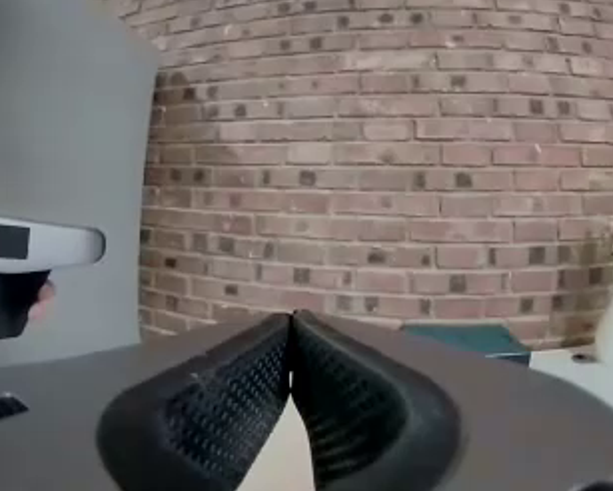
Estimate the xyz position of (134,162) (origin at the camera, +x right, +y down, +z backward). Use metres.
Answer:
(-0.450, -0.198, -0.697)

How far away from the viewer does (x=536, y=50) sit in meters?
0.579

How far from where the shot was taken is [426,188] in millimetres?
683

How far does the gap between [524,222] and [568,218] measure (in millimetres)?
128

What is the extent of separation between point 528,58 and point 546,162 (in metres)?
0.277

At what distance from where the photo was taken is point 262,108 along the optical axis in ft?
2.372

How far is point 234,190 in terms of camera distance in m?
0.766

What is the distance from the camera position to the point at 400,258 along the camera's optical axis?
71.6cm

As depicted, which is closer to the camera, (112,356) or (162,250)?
(112,356)

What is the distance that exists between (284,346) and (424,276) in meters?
0.667

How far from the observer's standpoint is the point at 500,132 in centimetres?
63.3

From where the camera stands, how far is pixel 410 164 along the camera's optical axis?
68.2 cm

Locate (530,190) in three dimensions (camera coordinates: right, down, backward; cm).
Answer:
(54.5, -10.5, -64.1)

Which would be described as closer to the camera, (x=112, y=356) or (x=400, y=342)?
(x=112, y=356)

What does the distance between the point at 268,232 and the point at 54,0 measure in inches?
27.72

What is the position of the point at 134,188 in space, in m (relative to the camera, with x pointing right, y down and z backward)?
(-0.450, -0.132, -0.713)

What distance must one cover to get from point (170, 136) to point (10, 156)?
1.525 feet

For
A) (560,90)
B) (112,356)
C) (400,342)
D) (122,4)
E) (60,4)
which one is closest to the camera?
(112,356)

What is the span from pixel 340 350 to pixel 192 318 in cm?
83.7

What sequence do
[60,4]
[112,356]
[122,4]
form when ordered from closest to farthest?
[112,356], [60,4], [122,4]

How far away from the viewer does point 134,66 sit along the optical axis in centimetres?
60.6

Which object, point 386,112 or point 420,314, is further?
point 420,314

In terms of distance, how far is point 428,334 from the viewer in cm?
67.6
